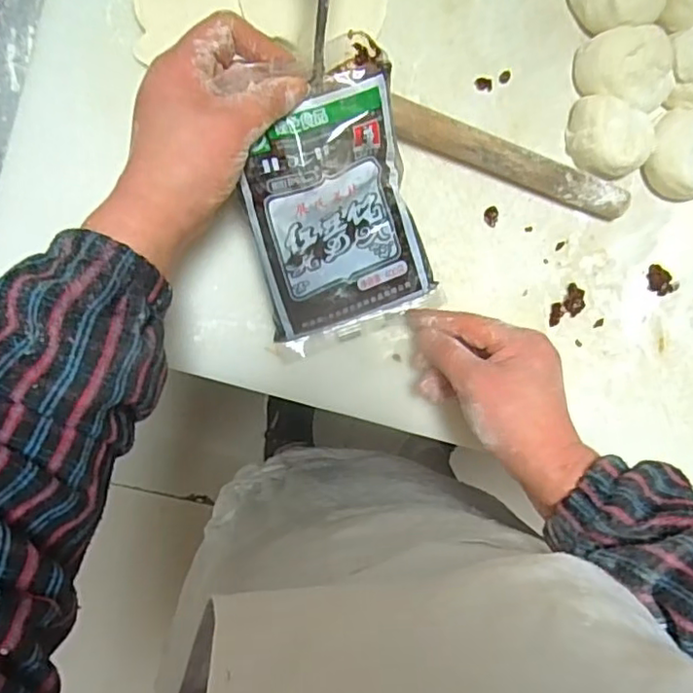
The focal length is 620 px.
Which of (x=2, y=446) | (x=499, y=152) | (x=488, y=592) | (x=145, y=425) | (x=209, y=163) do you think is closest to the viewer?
(x=488, y=592)

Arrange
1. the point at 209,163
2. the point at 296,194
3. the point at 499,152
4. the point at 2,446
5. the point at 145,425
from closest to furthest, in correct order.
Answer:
the point at 2,446
the point at 209,163
the point at 296,194
the point at 499,152
the point at 145,425

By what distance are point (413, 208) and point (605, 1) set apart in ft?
0.583

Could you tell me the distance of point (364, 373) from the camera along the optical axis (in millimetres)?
432

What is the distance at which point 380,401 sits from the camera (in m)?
0.433

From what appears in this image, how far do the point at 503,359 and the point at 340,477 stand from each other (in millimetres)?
256

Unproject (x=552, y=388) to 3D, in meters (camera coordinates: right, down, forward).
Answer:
(0.120, 0.025, 0.364)

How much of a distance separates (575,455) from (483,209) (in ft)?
0.593

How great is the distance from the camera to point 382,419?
432 millimetres

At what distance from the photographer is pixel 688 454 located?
18.38 inches

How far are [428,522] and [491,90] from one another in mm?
292

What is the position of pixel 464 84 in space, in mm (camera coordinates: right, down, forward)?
(80, -177, 420)

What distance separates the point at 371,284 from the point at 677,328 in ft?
0.770

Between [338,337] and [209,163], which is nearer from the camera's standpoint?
[209,163]

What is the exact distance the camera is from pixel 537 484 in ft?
1.123

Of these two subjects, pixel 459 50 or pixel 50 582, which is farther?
pixel 459 50

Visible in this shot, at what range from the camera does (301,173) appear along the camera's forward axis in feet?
1.168

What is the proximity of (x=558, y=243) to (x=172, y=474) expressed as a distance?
3.091 feet

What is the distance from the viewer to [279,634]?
8.11 inches

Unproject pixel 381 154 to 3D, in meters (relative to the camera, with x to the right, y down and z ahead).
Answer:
(0.021, -0.116, 0.376)

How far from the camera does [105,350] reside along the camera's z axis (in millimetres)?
267

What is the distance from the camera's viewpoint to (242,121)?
315 mm

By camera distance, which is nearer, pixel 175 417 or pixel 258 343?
pixel 258 343
